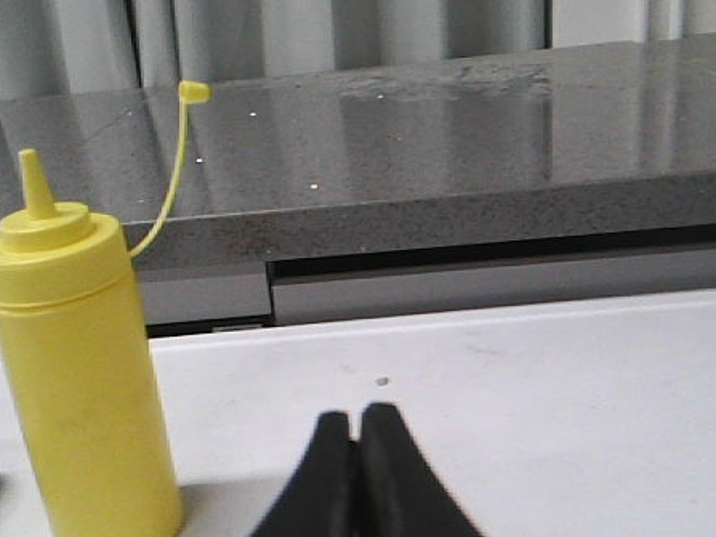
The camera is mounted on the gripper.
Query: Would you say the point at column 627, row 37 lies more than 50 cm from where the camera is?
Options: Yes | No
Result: Yes
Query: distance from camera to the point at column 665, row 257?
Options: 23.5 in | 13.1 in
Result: 23.5 in
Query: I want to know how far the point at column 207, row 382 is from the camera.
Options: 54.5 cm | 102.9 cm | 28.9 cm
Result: 54.5 cm
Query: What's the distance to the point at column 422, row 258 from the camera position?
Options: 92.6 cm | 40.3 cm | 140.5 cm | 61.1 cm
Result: 61.1 cm
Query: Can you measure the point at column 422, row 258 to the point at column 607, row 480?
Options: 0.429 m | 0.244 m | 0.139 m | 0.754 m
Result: 0.244 m
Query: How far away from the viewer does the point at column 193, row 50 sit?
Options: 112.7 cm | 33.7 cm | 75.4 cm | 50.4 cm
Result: 112.7 cm
